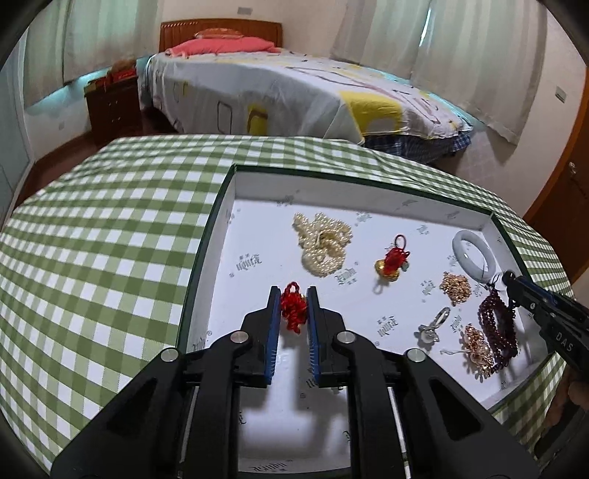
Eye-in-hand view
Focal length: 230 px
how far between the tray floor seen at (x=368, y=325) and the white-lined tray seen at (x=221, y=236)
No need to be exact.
0.12 m
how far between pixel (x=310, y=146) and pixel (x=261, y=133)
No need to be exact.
0.25 m
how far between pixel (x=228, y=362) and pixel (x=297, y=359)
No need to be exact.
0.07 m
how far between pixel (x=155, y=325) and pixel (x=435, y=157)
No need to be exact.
1.19 m
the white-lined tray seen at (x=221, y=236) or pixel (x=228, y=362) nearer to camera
Pixel (x=228, y=362)
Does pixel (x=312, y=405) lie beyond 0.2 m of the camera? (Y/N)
N
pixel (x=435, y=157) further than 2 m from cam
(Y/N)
N
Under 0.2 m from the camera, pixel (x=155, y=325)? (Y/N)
Y
